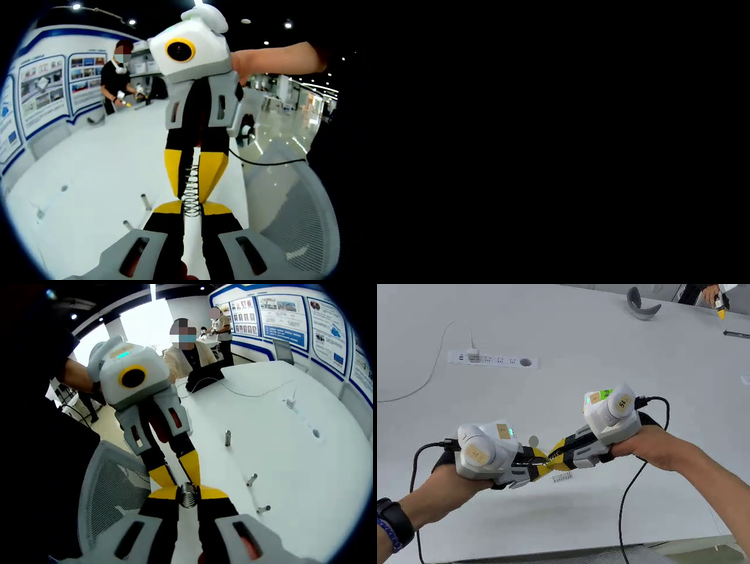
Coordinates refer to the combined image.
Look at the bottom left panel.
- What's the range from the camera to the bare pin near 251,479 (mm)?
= 218
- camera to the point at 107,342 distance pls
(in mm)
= 83
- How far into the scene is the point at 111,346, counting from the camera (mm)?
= 88
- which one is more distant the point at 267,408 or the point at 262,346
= point at 262,346
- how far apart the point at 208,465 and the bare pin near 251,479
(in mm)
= 124
